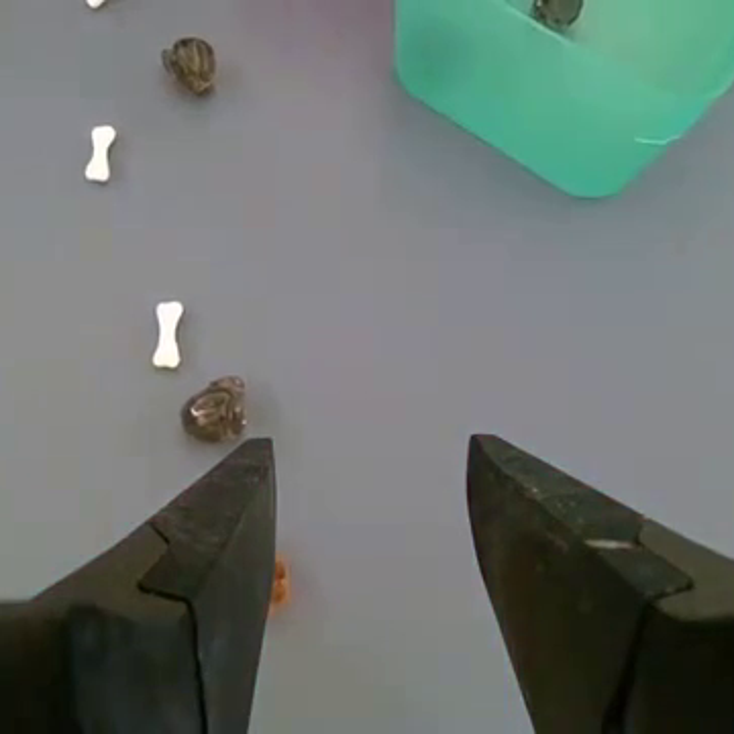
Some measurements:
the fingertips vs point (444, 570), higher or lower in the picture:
higher
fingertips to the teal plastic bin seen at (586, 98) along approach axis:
146 mm
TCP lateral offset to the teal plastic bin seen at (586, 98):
85 mm to the right
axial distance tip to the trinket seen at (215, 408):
104 mm
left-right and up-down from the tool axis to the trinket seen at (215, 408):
40 mm to the left / 34 mm down
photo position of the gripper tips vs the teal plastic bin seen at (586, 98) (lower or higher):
lower
